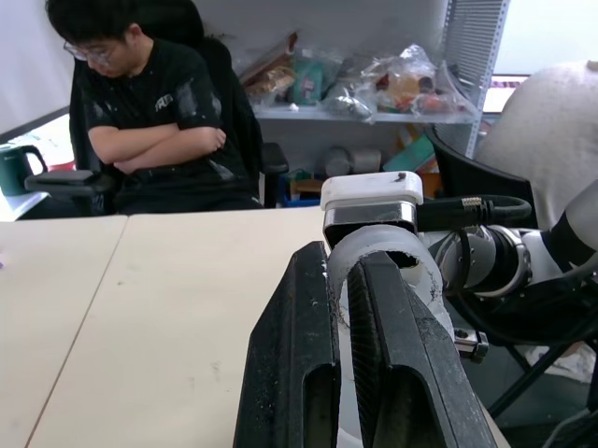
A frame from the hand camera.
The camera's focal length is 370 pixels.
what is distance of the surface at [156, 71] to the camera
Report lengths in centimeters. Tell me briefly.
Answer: The surface at [156, 71] has a depth from the camera of 96.3 cm.
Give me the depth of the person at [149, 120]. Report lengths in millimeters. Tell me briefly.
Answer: Relative to the camera, the person at [149, 120] sits at a depth of 995 mm.
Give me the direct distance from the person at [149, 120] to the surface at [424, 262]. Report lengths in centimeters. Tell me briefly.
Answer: The distance from the person at [149, 120] to the surface at [424, 262] is 103.9 cm.
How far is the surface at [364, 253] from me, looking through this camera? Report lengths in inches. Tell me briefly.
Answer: The camera is separated from the surface at [364, 253] by 3.8 in.
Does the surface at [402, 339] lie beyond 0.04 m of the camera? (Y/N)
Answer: Y
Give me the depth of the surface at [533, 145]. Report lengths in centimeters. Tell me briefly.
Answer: The camera is separated from the surface at [533, 145] by 83.9 cm.
